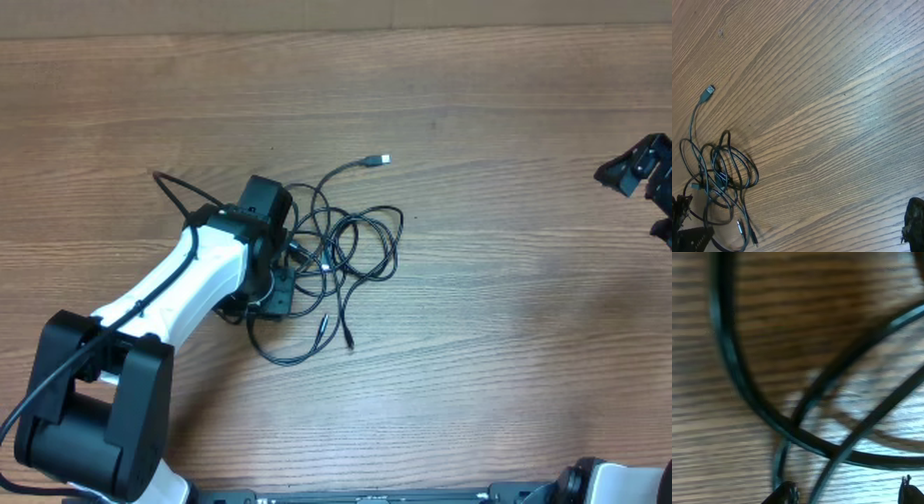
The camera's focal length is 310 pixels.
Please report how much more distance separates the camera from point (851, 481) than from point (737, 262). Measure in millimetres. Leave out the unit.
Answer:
28
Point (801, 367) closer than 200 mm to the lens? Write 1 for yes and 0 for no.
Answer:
1
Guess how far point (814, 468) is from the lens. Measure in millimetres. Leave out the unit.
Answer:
116
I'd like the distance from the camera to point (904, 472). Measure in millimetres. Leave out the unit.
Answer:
112
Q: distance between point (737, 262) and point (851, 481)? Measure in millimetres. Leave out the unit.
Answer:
85
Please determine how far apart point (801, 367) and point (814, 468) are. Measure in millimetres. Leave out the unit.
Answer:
41
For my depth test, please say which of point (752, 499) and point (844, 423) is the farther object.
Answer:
point (752, 499)
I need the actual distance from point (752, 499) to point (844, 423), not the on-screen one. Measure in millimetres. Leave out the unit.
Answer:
52
